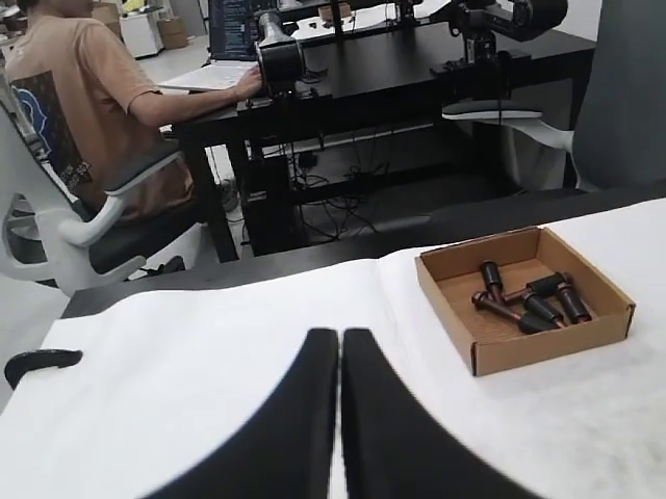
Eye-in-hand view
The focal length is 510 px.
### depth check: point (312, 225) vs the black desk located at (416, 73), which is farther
Point (312, 225)

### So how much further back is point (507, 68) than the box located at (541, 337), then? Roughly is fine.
~0.9 m

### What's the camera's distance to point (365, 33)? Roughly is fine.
~2.1 m

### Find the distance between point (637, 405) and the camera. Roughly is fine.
~0.4 m

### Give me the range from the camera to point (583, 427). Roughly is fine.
~0.4 m

